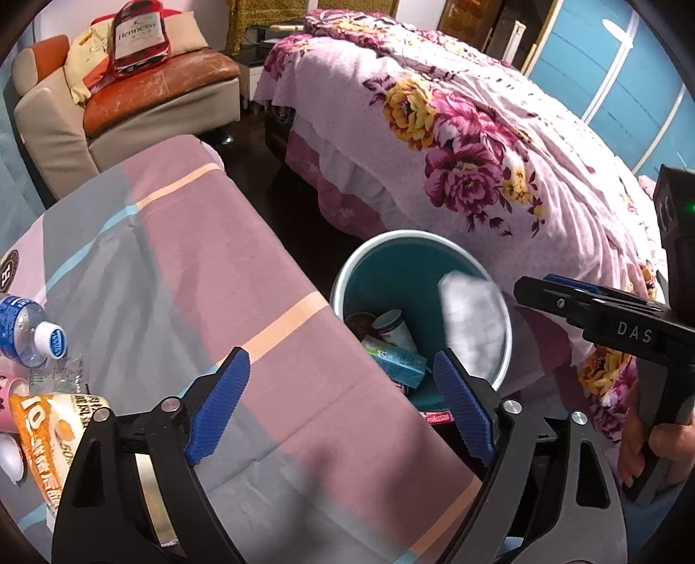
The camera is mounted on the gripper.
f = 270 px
How far does the table at <174, 278> lie from the point of view of this shot? (in cm)
=> 19.3 cm
Is it the bed at <478, 143> or pixel <500, 406> that's closer to the camera?
=> pixel <500, 406>
How far does the camera sit from pixel <480, 152>? (in cm)
=> 29.2 cm
How far is pixel <445, 271> from where the picture was taken? (in cm)
=> 36.3 cm
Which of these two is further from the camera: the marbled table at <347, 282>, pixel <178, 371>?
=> not found
